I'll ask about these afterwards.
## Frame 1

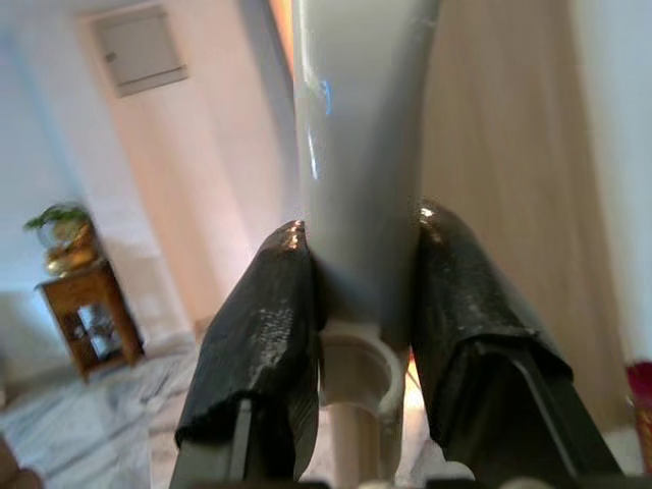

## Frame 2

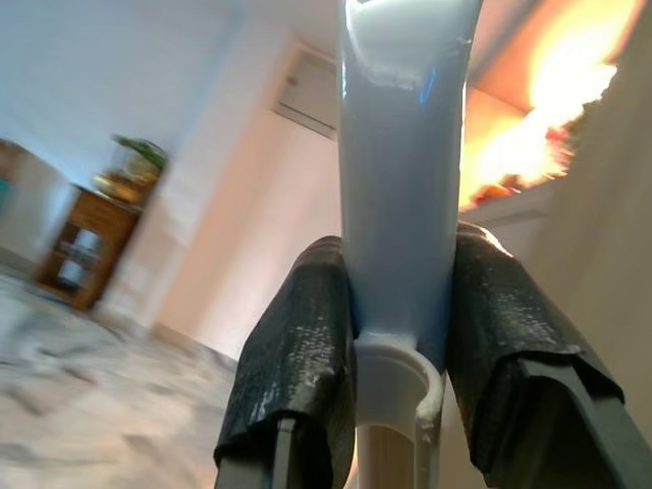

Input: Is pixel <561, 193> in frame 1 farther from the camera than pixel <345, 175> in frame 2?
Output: yep
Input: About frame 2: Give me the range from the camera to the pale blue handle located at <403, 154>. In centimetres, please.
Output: 7 centimetres
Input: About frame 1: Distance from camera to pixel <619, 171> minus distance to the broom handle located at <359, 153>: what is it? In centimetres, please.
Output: 81 centimetres
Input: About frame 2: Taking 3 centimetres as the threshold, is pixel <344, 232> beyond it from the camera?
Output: yep
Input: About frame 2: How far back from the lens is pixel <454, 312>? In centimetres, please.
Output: 7 centimetres
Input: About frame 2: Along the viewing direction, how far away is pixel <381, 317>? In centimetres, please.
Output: 7 centimetres
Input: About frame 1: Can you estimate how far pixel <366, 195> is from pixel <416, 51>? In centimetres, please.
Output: 2 centimetres
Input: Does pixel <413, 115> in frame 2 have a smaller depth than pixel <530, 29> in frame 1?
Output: yep
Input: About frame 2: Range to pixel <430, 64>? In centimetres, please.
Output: 7 centimetres
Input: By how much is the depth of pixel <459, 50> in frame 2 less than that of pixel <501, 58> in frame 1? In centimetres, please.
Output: 78 centimetres
